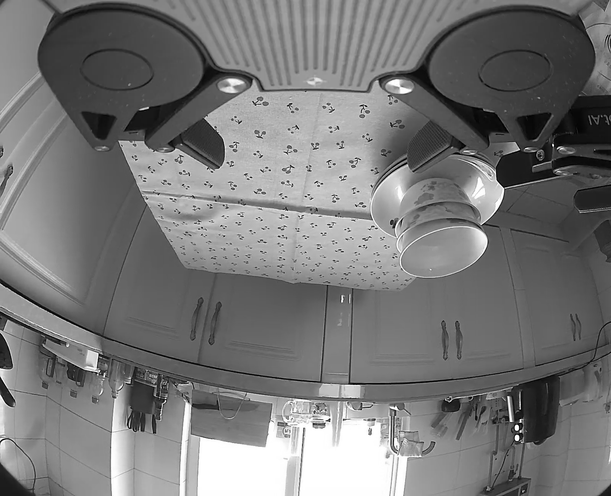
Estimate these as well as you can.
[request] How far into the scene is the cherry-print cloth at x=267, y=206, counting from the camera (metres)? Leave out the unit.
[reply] 0.433
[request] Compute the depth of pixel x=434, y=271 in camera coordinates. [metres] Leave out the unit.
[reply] 0.344
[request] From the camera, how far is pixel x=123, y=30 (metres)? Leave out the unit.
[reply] 0.030
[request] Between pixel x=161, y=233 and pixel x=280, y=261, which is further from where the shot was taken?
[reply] pixel x=161, y=233
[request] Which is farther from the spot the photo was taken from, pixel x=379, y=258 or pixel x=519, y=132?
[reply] pixel x=379, y=258
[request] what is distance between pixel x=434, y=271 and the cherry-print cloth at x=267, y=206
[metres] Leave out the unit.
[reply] 0.261
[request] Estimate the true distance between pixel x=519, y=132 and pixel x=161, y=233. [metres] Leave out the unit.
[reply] 1.108
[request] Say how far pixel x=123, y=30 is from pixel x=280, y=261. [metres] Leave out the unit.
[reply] 0.580
